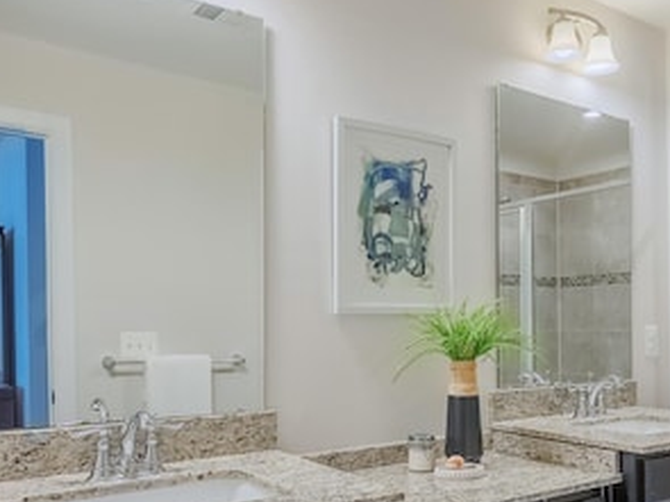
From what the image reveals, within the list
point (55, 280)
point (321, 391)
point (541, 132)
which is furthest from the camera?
point (541, 132)

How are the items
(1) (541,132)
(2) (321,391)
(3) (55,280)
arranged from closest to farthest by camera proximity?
(3) (55,280) → (2) (321,391) → (1) (541,132)

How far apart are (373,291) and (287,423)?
0.46 metres

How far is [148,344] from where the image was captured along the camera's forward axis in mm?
1834

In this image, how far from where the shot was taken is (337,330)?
211cm

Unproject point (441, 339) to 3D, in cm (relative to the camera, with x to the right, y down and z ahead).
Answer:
(32, 26, 212)

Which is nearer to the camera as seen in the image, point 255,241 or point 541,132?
point 255,241

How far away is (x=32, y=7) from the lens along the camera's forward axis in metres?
1.79

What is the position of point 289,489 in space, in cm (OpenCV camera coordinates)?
(-9, 50, 152)

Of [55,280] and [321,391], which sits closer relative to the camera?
[55,280]

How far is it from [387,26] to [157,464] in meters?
1.41

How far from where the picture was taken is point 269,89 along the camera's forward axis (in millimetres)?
2063

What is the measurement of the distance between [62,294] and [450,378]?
1059 mm

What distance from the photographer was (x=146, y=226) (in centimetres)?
187

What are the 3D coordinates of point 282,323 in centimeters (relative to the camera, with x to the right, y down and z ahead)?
(-13, 20, 203)

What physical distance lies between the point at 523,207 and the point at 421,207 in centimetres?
45

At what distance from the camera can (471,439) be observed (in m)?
2.04

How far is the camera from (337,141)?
213 centimetres

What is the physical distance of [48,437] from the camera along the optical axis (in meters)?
1.70

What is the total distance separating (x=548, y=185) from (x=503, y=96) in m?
0.36

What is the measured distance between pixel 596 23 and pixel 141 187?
5.80 ft

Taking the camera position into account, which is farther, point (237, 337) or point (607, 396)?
point (607, 396)

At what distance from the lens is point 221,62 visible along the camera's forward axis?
6.55ft
